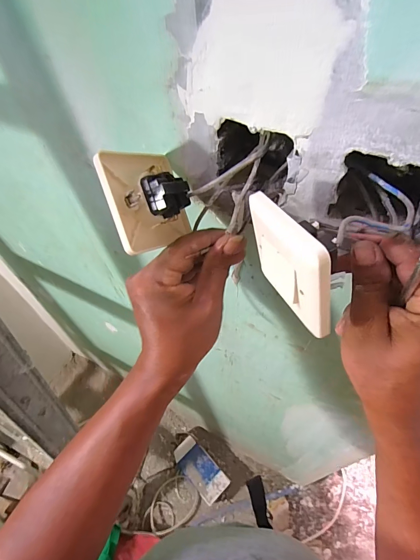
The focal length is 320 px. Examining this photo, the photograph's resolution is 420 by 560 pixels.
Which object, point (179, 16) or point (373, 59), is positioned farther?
point (179, 16)

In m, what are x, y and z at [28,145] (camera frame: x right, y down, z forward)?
(-0.227, -0.168, 0.403)

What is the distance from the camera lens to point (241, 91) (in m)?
0.216

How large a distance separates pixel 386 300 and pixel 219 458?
1276mm

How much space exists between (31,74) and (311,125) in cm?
27.1

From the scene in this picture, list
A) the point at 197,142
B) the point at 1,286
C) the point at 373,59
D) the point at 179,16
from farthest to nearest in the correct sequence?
the point at 1,286, the point at 197,142, the point at 179,16, the point at 373,59

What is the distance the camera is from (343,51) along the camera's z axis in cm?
17.1

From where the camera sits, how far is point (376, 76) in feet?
0.562

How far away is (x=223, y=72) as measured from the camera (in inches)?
8.39

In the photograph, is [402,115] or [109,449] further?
[109,449]

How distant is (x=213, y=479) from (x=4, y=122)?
1.204 meters

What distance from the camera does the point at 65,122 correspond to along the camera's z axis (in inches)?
13.14

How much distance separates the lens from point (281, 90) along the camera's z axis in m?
0.202

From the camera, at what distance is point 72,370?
4.973ft

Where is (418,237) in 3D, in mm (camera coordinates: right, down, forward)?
(147, -30, 227)

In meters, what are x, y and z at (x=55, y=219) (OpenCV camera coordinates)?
(-0.263, -0.102, 0.549)

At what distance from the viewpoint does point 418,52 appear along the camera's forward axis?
156 mm

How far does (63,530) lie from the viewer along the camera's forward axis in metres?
0.265

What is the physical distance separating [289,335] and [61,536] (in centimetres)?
30.7

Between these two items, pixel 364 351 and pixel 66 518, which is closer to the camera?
pixel 364 351

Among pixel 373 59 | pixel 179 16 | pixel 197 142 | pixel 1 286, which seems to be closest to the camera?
pixel 373 59

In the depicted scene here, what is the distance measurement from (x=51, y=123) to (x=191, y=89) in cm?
19.6

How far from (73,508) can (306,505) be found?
1199 millimetres
